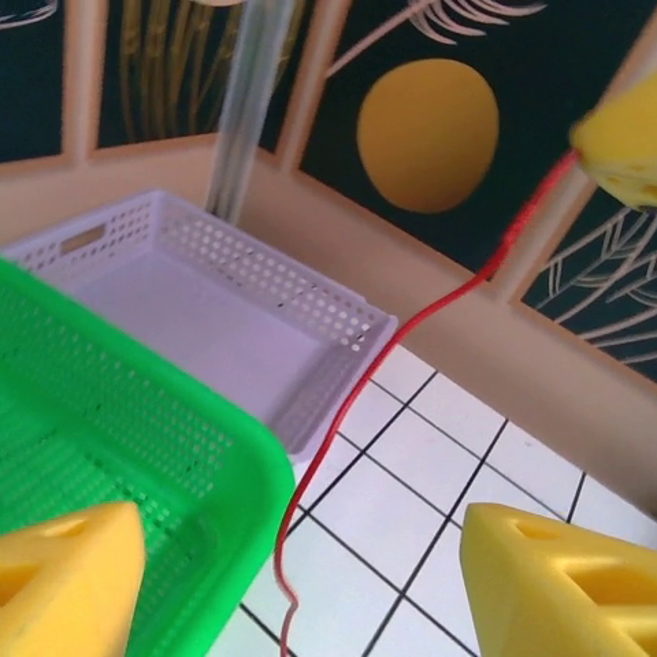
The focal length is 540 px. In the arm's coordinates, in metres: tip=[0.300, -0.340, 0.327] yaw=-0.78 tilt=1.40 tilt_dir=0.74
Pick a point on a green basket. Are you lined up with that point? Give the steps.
Green basket: at (13, 411)
Where the gripper would land if lowered vertically: below the picture
Gap right in the picture ≈ -0.158 m
Gap up in the picture ≈ 0.269 m
Picture right, in the arm's axes = (cos(yaw), sin(yaw)) = (cos(-0.78), sin(-0.78)) = (0.711, -0.703)
Picture up, in the arm's axes = (-sin(yaw), cos(yaw)) = (0.703, 0.711)
Move = gap right * picture right + gap up * picture up = -0.158 * (0.711, -0.703) + 0.269 * (0.703, 0.711) = (0.077, 0.302) m
Goal = tip + move = (0.300, -0.340) + (0.077, 0.302) = (0.377, -0.038) m
Length of the move = sqrt(0.077^2 + 0.302^2) = 0.312 m
Lined up (within 0.02 m)? 0.312 >= 0.02, so no
